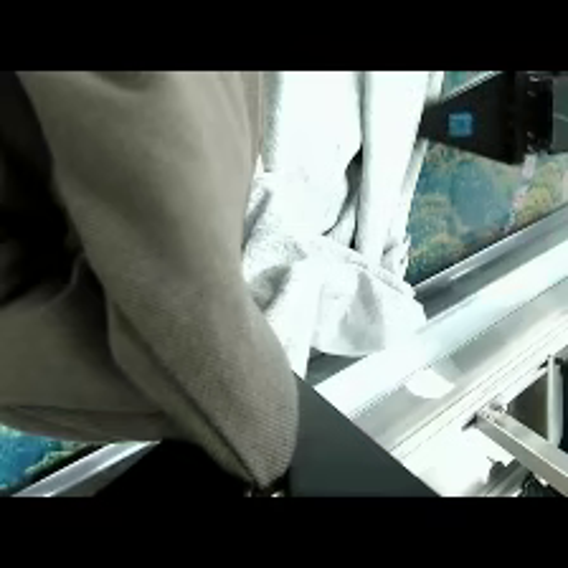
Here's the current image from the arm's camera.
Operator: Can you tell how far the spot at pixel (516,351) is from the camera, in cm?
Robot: 56.5
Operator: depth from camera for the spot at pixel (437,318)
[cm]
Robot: 48.2
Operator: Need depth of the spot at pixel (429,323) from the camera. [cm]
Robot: 47.6
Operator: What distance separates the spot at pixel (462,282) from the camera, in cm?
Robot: 50.4
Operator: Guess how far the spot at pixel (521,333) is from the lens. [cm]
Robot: 56.8
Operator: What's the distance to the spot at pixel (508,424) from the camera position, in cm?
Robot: 50.8
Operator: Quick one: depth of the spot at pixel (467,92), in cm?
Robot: 35.7
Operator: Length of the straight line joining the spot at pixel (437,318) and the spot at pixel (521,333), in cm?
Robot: 13.4
